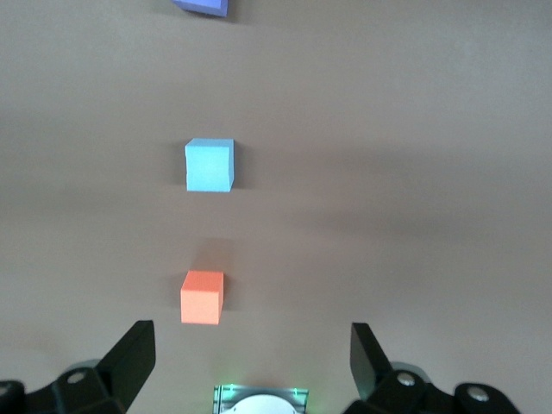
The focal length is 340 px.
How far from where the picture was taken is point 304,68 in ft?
1.518

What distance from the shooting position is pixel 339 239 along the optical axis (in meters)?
0.563

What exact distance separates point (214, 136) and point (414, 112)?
297mm

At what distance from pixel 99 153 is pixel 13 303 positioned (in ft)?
1.099

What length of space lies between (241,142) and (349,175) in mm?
175

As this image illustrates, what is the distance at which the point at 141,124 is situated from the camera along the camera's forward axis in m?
0.483

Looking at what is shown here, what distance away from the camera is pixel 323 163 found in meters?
0.514

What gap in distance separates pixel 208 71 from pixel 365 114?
0.232 m

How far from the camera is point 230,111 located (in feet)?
1.580

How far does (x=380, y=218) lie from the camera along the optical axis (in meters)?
0.552

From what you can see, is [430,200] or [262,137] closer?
[262,137]

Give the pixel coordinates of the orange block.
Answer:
(203, 296)

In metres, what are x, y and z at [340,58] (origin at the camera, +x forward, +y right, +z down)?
(0.460, 0.086, -0.208)

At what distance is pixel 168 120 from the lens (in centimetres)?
48.3

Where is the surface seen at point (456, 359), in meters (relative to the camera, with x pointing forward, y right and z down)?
(0.673, 0.363, 0.307)

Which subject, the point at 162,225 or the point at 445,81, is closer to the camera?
the point at 445,81

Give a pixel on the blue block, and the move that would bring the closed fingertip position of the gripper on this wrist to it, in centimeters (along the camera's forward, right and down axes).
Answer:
[210, 165], offset (28.3, -8.0, -11.8)

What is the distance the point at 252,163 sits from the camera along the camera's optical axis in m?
0.511

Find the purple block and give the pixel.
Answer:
[201,6]

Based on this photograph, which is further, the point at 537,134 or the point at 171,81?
the point at 537,134
